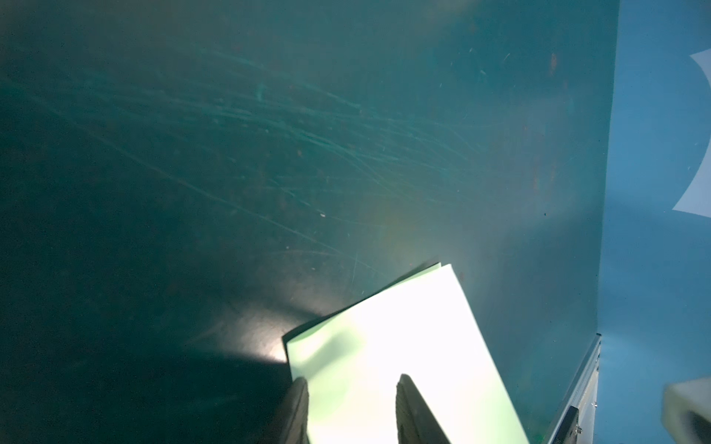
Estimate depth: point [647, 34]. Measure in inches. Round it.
about 14 inches
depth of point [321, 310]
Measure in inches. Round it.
about 4 inches
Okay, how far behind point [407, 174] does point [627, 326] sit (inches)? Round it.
about 13 inches
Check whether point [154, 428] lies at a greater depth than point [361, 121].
no
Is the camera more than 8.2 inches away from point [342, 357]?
no
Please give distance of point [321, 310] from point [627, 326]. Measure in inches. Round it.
about 26 inches
